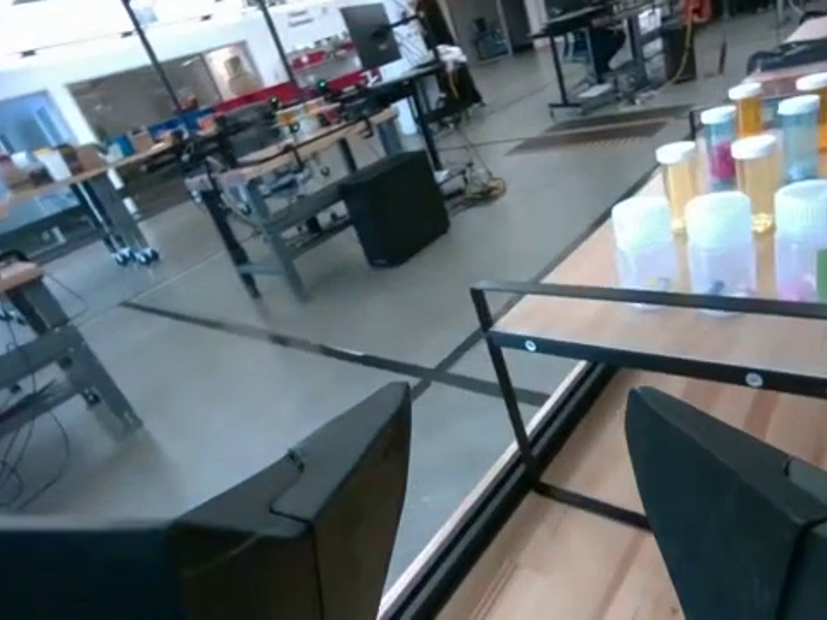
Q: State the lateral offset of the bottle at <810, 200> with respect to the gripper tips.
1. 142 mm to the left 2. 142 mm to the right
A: 2. 142 mm to the right
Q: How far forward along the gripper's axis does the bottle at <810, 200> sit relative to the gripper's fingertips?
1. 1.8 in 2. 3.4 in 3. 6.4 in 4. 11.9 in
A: 3. 6.4 in
